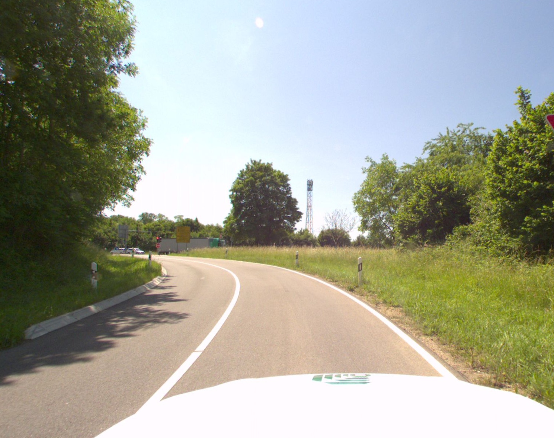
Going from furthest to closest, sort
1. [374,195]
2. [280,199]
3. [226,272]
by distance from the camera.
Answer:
[280,199]
[374,195]
[226,272]

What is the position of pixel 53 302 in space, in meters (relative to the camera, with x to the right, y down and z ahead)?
(-4.68, 1.80, 8.63)

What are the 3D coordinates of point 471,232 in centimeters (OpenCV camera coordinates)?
(933, 59, 1594)

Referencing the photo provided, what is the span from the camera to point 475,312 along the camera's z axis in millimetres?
6254

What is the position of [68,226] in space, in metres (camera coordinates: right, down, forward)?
(-8.19, 0.35, 16.29)

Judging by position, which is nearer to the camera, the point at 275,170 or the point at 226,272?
the point at 226,272

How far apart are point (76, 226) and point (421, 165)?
69.2 ft

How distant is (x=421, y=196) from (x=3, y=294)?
61.7 ft

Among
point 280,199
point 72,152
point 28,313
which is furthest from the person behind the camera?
point 280,199

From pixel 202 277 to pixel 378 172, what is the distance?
17541mm

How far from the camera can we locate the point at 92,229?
786 inches

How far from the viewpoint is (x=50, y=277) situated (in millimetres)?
14339

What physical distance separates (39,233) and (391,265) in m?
14.6

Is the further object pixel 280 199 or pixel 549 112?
pixel 280 199

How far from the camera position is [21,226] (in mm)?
13805

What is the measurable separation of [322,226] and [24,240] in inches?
1031

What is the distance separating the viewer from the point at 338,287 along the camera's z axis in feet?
37.1

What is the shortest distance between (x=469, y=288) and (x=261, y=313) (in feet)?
19.0

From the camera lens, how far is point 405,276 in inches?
498

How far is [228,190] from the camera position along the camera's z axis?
5674cm

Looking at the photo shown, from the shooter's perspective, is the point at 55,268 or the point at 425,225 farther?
the point at 425,225

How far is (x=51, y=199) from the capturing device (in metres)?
13.6

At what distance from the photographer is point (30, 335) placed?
6.88 meters
